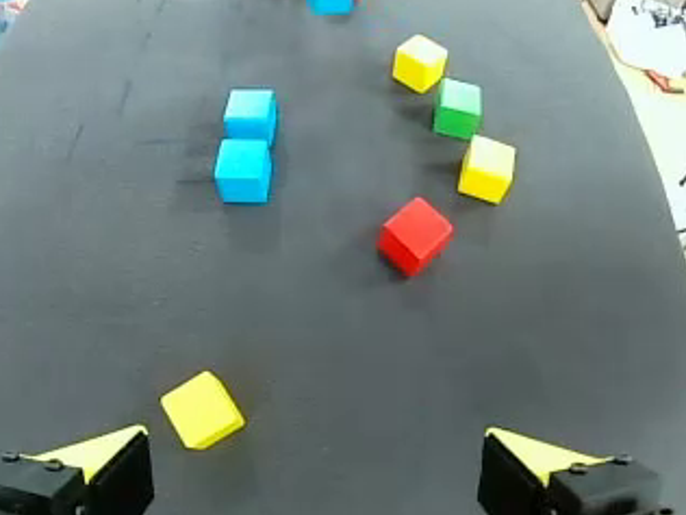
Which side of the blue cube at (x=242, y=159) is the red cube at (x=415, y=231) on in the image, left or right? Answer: right
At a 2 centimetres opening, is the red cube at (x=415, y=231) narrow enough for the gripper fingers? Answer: no
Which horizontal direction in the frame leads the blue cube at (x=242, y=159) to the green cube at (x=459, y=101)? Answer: right
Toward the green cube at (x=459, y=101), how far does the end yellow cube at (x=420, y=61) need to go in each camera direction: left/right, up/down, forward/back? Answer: right by 2.3 centimetres, down by 3.7 centimetres, back by 1.6 centimetres
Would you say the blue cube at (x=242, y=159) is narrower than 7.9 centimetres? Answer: yes
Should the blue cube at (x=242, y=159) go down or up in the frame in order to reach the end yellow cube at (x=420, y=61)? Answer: up
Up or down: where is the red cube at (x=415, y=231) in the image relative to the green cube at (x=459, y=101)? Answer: down
